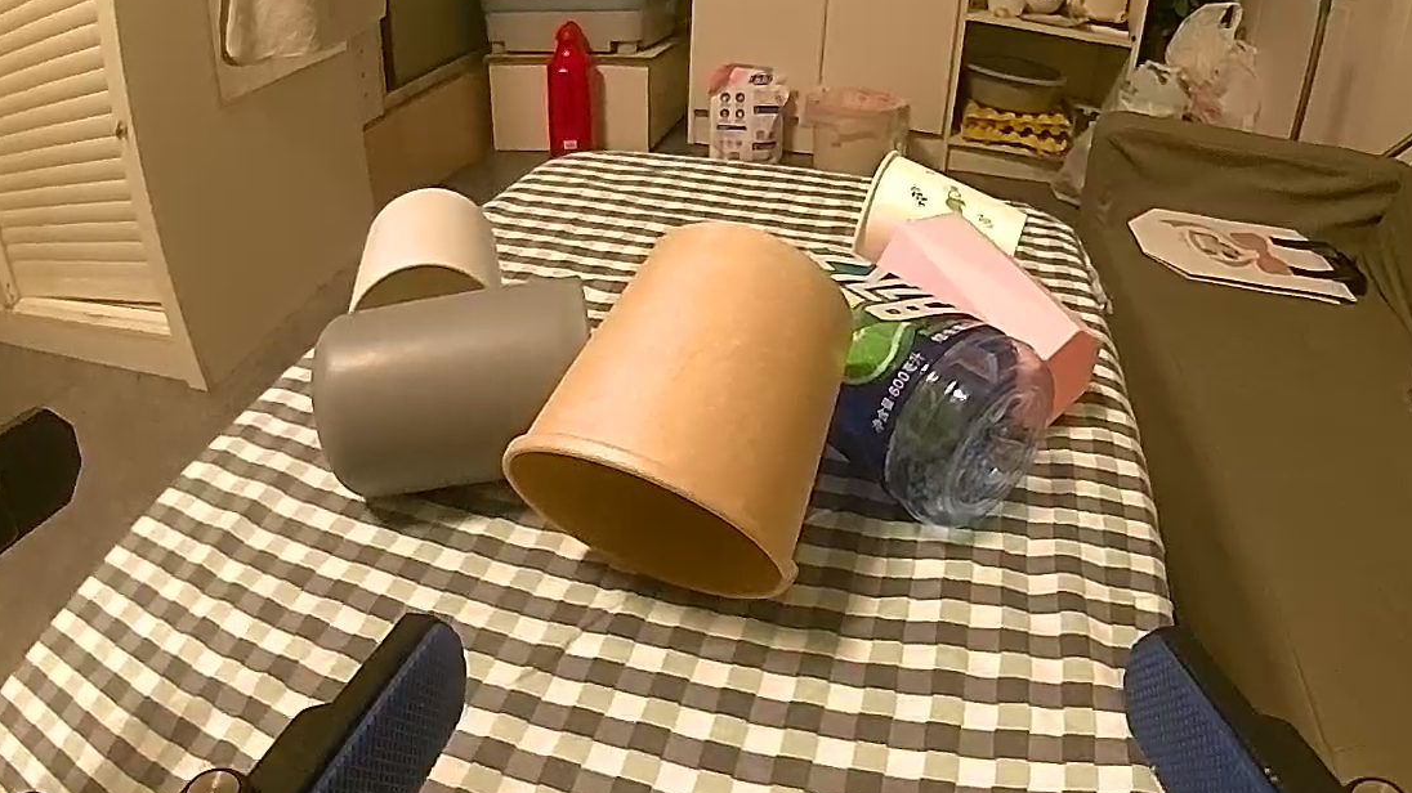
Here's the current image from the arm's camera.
Which of the paper cup at (429, 241) or the tan cup at (673, 451) has the larger y coordinate if y increases upward in the image? -> the paper cup
If someone denied that the tan cup at (673, 451) is nearer the camera than the paper cup at (429, 241), would they be right or wrong? -> wrong
If the robot collected items in top-down order as shown in the photo, which of the tan cup at (673, 451) or the paper cup at (429, 241) would be collected earlier? -> the paper cup
An instruction says 'move ___ from the paper cup at (429, 241) to reach the tan cup at (673, 451)' in the camera's view. Which word would make it wrong, right or left? -> left
If the robot exchanged the positions of the paper cup at (429, 241) and the tan cup at (673, 451), would the tan cup at (673, 451) appear on the left or right of the paper cup at (429, 241)? -> left
